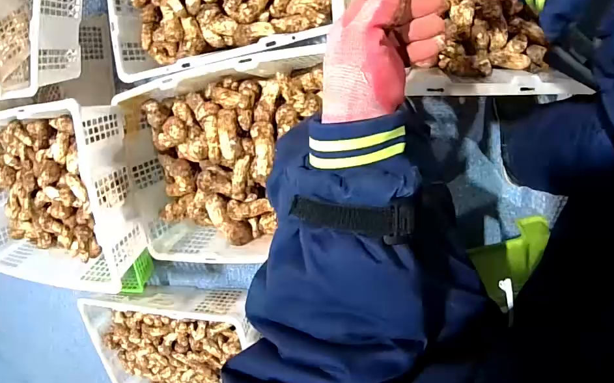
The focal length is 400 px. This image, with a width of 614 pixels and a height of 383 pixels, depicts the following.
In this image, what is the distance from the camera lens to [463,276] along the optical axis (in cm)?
39.6

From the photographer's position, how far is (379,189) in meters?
0.264

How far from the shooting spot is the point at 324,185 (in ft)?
0.872

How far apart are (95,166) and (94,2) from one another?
49.2 centimetres

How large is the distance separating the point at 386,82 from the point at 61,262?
2.413ft

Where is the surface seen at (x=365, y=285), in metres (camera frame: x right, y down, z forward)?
(0.039, 0.066, 0.272)

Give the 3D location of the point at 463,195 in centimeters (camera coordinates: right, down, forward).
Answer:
(32.4, 1.4, 79.3)

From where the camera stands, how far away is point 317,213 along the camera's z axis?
0.289 m

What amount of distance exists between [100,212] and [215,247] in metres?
0.238

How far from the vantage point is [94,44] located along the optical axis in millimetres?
798

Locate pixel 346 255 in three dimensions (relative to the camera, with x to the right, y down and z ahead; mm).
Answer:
(27, 44, 274)

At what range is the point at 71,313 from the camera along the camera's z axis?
109.9 cm

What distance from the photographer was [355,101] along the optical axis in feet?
0.869

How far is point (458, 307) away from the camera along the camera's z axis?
0.379m

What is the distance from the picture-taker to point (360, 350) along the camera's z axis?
0.287m
